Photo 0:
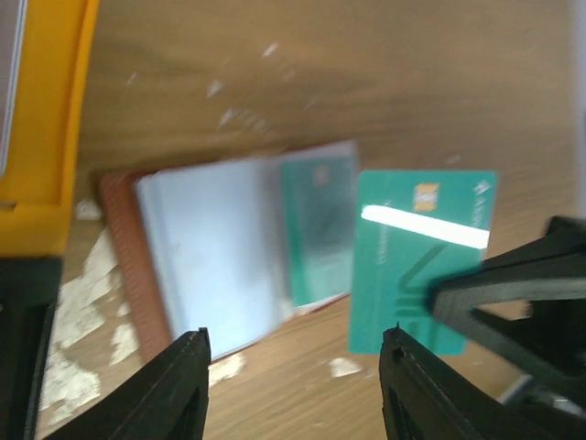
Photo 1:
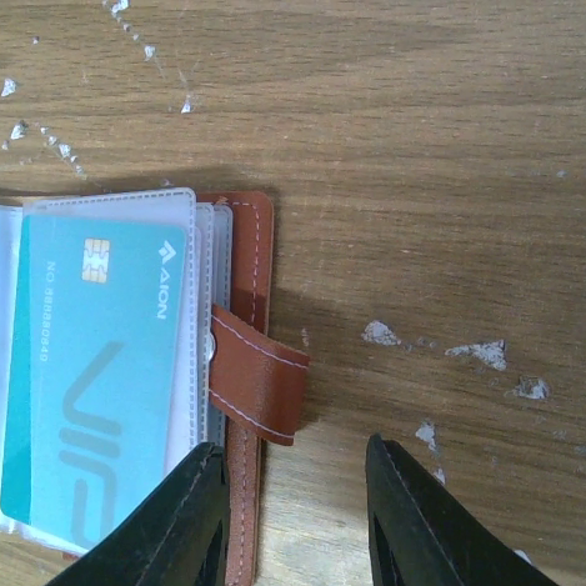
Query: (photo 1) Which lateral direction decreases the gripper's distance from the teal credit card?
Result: left
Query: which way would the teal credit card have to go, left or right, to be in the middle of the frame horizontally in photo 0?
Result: left
